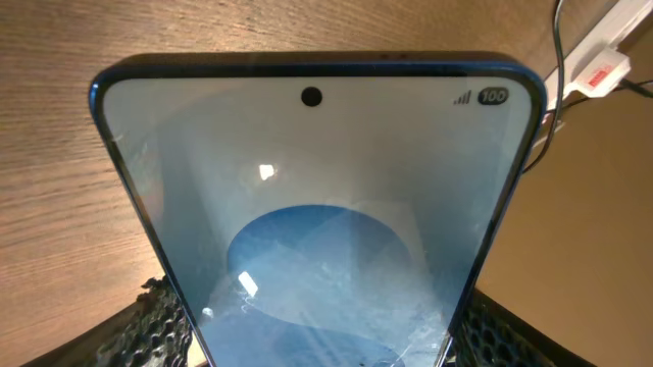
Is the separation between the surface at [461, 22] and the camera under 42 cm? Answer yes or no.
Yes.
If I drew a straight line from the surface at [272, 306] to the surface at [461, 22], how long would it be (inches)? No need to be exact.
8
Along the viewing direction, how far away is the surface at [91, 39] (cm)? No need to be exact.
9
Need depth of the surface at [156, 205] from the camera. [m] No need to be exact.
0.07
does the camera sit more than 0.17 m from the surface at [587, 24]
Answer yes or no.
Yes.
